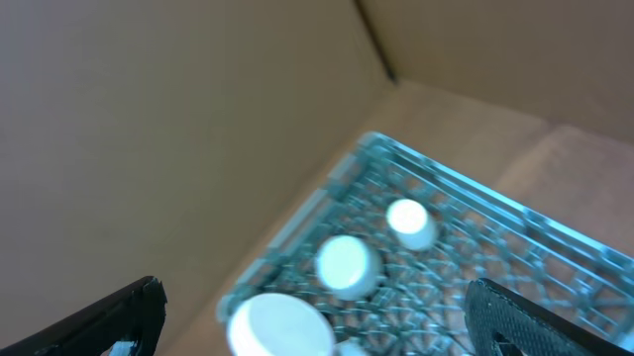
the spot at (x=181, y=89) camera range (cm):
56.4
the spot at (x=137, y=174) camera range (cm):
58.2
the spot at (x=244, y=332) camera range (cm):
49.0
